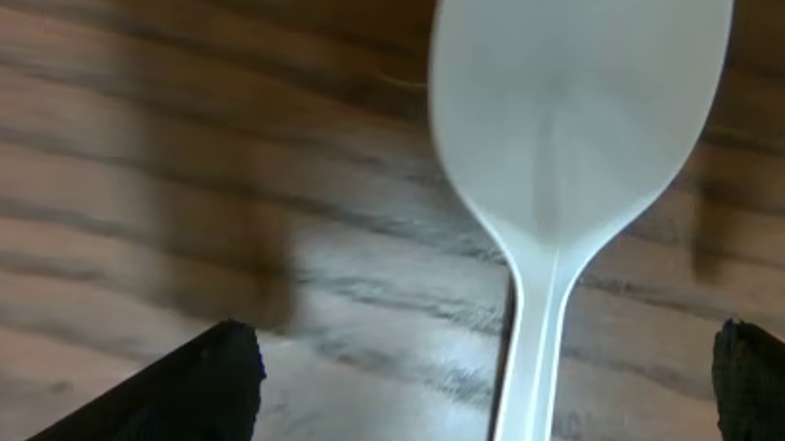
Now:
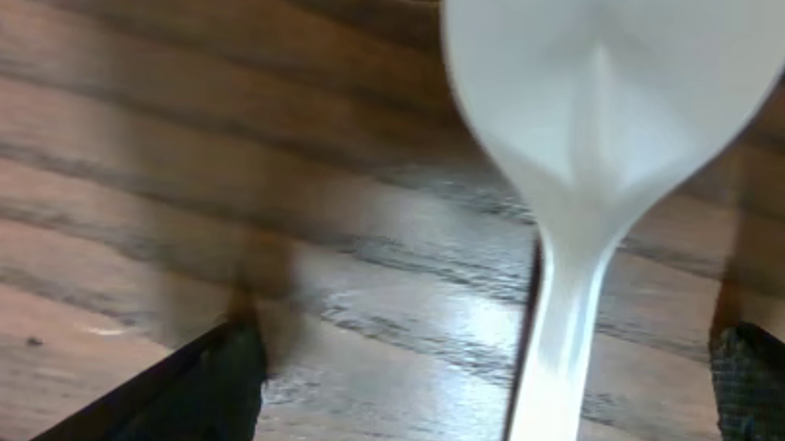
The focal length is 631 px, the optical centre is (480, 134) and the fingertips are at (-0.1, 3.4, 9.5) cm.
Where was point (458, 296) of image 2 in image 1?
[443, 329]
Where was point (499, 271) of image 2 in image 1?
[478, 306]
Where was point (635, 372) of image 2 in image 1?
[599, 392]
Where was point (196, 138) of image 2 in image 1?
[214, 199]
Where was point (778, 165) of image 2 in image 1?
[707, 208]
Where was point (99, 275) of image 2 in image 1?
[123, 322]
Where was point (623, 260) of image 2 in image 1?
[583, 292]
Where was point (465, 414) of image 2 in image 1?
[450, 437]
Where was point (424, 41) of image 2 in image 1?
[412, 115]
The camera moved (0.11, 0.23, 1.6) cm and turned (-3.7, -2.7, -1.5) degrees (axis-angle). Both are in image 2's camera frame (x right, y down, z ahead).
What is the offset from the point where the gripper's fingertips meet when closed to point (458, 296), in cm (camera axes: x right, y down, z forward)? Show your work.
Match in image 1: (443, 329)
Lens distortion: small, but the shift is too small to rely on once the turn is undone
Depth ≈ 9.2 cm
Right of the camera = (x - centre x) × depth / focal length = (458 - 480) × 9.2 / 631 = -0.3 cm
Down from the camera = (y - centre y) × depth / focal length = (296 - 134) × 9.2 / 631 = 2.4 cm
From the fingertips = (right, down, depth) - fingertips = (-0.3, 2.4, 9.2) - (-0.1, 3.4, 9.5) = (-0.2, -1.0, -0.3) cm
Would the fingertips close on that exact spot? maybe
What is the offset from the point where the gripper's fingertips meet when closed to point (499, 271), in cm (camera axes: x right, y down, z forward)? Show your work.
Match in image 1: (478, 306)
Lens distortion: small
Corrected for the turn = (478, 306) rotated by (3.7, 2.7, 1.5) degrees = (504, 263)
Disparity in y = 263 - 271 = -8 px, too small to triangulate
Depth ≈ 9.0 cm
Right of the camera = (x - centre x) × depth / focal length = (499 - 480) × 9.0 / 631 = 0.3 cm
Down from the camera = (y - centre y) × depth / focal length = (271 - 134) × 9.0 / 631 = 2.0 cm
From the fingertips = (right, down, depth) - fingertips = (0.3, 2.0, 9.0) - (-0.1, 3.4, 9.5) = (0.4, -1.4, -0.5) cm
Would the fingertips close on that exact spot? maybe
